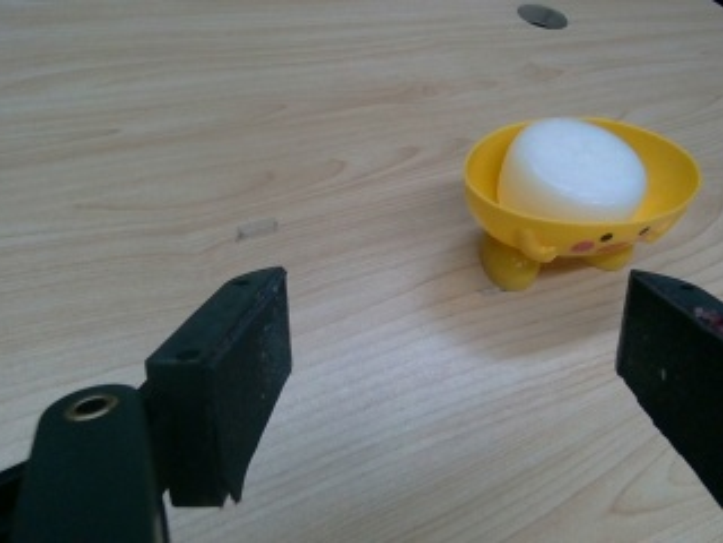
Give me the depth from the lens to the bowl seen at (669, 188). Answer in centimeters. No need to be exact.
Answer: Estimated at 24 cm.
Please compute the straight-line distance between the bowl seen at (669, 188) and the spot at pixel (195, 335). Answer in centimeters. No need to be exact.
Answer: 25 cm
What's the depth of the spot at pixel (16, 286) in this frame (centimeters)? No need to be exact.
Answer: Roughly 23 cm from the viewpoint.
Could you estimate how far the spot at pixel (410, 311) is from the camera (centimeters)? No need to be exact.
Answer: About 23 cm from the camera.
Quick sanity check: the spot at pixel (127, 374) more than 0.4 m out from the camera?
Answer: No
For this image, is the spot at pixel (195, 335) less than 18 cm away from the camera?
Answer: Yes
